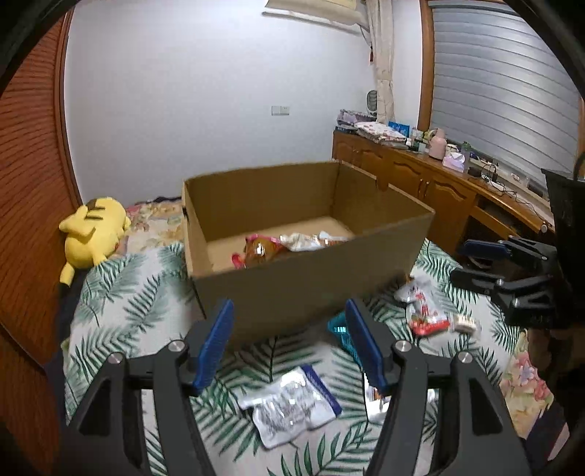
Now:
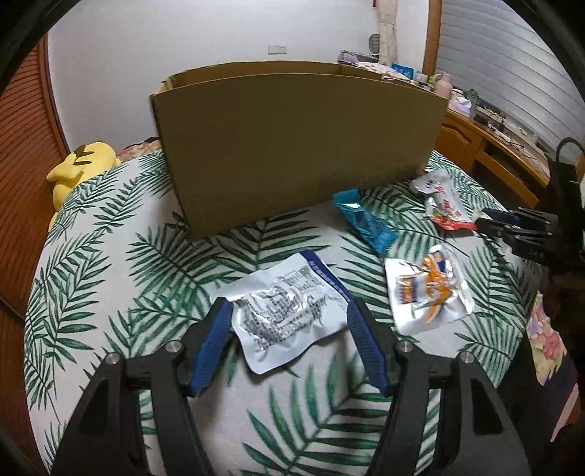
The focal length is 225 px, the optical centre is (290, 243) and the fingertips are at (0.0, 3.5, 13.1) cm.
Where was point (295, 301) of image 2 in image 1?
[294, 406]
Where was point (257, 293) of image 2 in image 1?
[269, 399]
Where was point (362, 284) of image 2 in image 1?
[345, 389]
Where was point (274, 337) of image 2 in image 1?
[279, 427]
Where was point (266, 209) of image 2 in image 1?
[276, 327]
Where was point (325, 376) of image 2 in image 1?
[316, 448]
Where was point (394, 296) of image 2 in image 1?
[368, 396]
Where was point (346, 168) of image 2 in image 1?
[338, 295]
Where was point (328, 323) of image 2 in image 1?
[316, 419]
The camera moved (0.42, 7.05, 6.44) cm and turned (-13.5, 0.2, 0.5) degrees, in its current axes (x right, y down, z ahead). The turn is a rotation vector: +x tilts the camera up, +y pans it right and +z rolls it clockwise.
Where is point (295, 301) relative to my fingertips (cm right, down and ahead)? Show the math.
Same point in image 1: (294, 406)
Lens distortion: too large to triangulate
Estimated depth ~ 13.5 cm
Right of the camera = (x - centre x) * depth / focal length = (295 - 290) * 13.5 / 225 = 0.3 cm
Down from the camera = (y - centre y) * depth / focal length = (301 - 243) * 13.5 / 225 = 3.5 cm
Offset = (right, down, depth) - fingertips = (0.3, 3.5, 13.5) - (0.0, 3.5, 13.1) = (0.3, 0.0, 0.4) cm
Is that point where the fingertips would close? yes
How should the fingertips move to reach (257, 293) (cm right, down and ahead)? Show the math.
Same point in image 1: (269, 399)
Lens distortion: too large to triangulate
Estimated depth ~ 13.8 cm
Right of the camera = (x - centre x) * depth / focal length = (257 - 290) * 13.8 / 225 = -2.0 cm
Down from the camera = (y - centre y) * depth / focal length = (293 - 243) * 13.8 / 225 = 3.1 cm
Offset = (right, down, depth) - fingertips = (-2.0, 3.1, 13.8) - (0.0, 3.5, 13.1) = (-2.0, -0.4, 0.7) cm
Is that point where the fingertips would close? maybe
